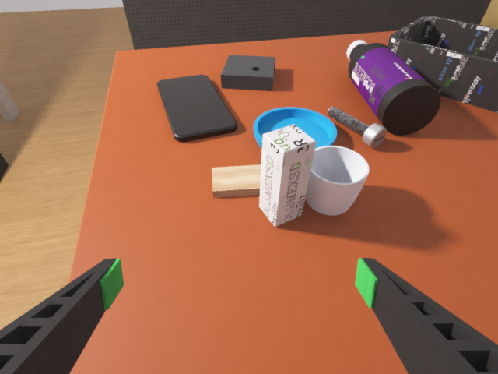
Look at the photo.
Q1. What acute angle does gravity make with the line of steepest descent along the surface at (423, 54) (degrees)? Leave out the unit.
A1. 0

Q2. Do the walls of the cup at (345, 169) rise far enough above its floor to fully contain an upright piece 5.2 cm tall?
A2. No

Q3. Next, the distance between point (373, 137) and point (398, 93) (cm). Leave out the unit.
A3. 4.8

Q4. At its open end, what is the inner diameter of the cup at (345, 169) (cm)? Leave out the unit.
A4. 4.3

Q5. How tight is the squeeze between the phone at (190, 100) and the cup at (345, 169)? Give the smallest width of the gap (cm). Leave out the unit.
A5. 10.7

